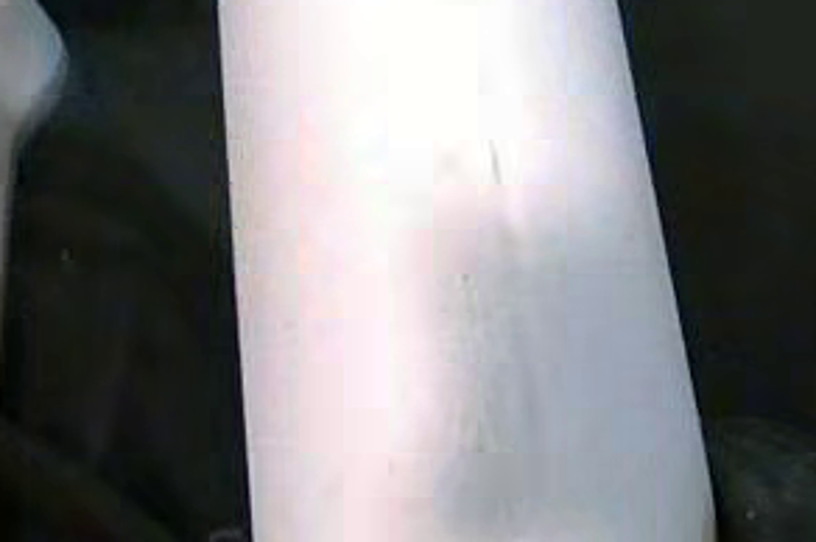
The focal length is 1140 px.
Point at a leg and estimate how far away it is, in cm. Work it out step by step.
Pixel: (417, 157)
Edge pixels: (247, 428), (692, 386)
Apparent span = √((692 - 247)² + (428 - 386)²) = 447 px
Actual span ≈ 3.4 cm
Depth = focal length · actual span / apparent span = 1140 · 3.4 / 447 = 8.7 cm
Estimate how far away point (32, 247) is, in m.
0.289
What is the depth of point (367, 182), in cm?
8.8
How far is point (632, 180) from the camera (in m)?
0.094
